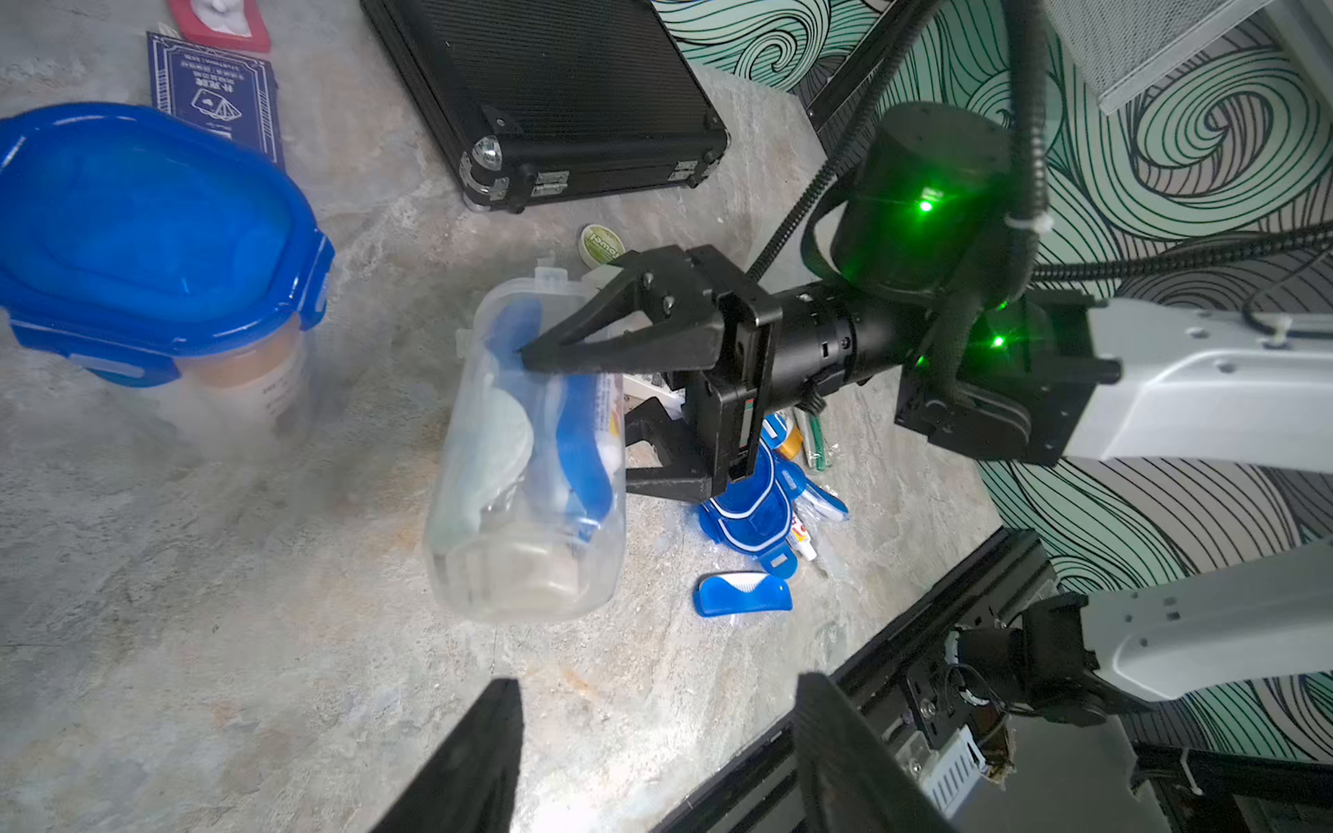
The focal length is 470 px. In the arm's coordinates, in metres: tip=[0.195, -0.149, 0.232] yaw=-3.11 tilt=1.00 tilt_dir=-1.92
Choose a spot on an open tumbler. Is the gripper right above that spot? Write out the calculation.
Open tumbler: at (518, 505)
Going straight down, the gripper lands at: (465, 666)
Offset right in the picture: about -0.018 m (measured in the arm's xy plane; from this camera angle, the point appears right of the landing spot)
Offset up in the picture: about 0.049 m
Picture right, in the arm's axes = (cos(yaw), sin(yaw)) = (cos(-3.11), sin(-3.11)) = (-1.000, -0.032)
Picture up, in the arm's axes = (-sin(yaw), cos(yaw)) = (0.032, -1.000)
Move = offset right * picture right + offset up * picture up = -0.018 * (-1.000, -0.032) + 0.049 * (0.032, -1.000) = (0.020, -0.048) m
Target = tip + move = (0.195, -0.149) + (0.020, -0.048) = (0.215, -0.197) m
Distance to move = sqrt(0.020^2 + (-0.048)^2) = 0.052 m
Lined up (within 0.02 m)? 0.052 >= 0.02, so no
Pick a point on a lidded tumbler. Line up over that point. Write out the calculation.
Lidded tumbler: at (144, 237)
Going straight down, the gripper lands at: (465, 666)
Offset right in the picture: about -0.140 m
Offset up in the picture: about 0.120 m
Picture right, in the arm's axes = (cos(yaw), sin(yaw)) = (cos(-3.11), sin(-3.11)) = (-1.000, -0.032)
Picture up, in the arm's axes = (-sin(yaw), cos(yaw)) = (0.032, -1.000)
Move = offset right * picture right + offset up * picture up = -0.140 * (-1.000, -0.032) + 0.120 * (0.032, -1.000) = (0.144, -0.116) m
Target = tip + move = (0.195, -0.149) + (0.144, -0.116) = (0.339, -0.265) m
Distance to move = sqrt(0.144^2 + (-0.116)^2) = 0.185 m
Lined up to begin with (within 0.02 m)? 0.185 >= 0.02, so no
